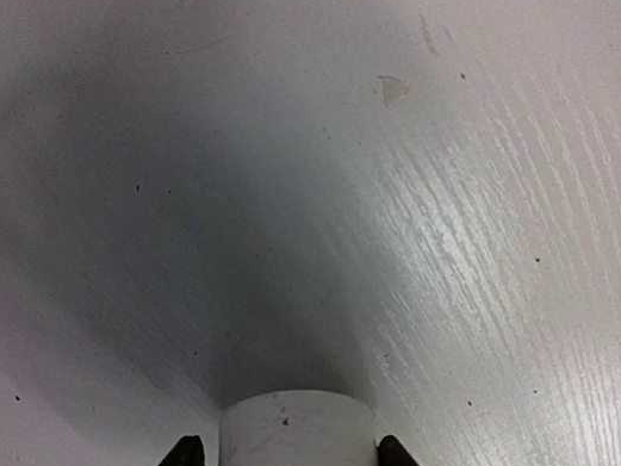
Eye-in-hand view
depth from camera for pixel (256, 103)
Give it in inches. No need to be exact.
3 in
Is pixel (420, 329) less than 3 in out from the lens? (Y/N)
N
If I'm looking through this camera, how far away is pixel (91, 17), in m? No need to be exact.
0.07 m
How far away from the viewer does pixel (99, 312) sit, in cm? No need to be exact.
9 cm
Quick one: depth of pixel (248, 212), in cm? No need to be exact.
8 cm
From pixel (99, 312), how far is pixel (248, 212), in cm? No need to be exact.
5 cm
